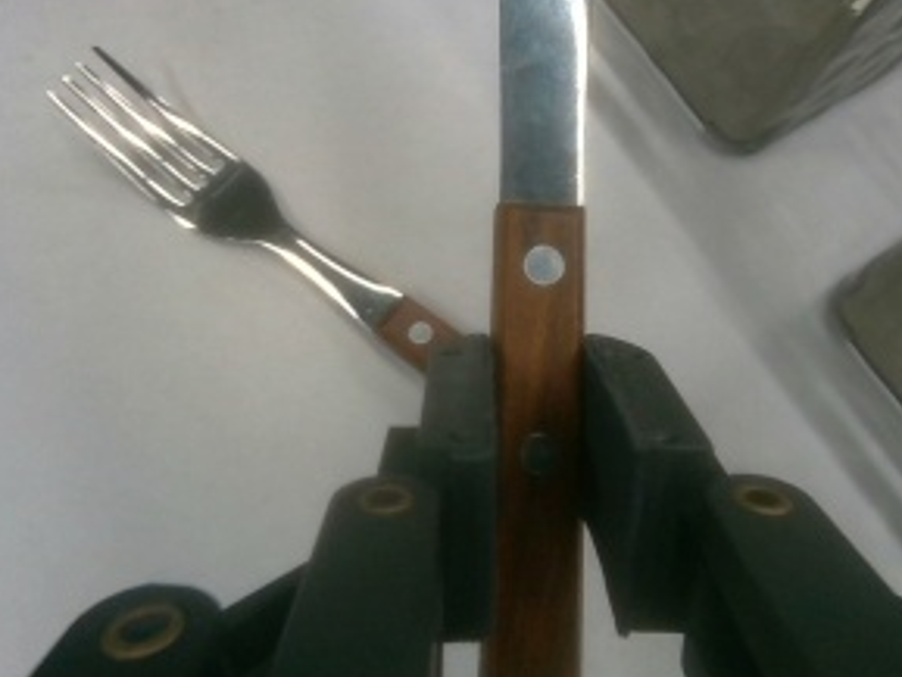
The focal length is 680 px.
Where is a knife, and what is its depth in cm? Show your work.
Pixel: (535, 375)
Edge pixels: (496, 342), (583, 343)
Size in the image = √((583 - 496)² + (343 - 342)²) = 87 px
True size ≈ 1.1 cm
Depth = focal length · true size / size in the image = 680 · 1.1 / 87 = 8.6 cm
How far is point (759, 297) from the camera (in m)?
0.19
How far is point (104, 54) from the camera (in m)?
0.20
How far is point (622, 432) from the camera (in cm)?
7.2
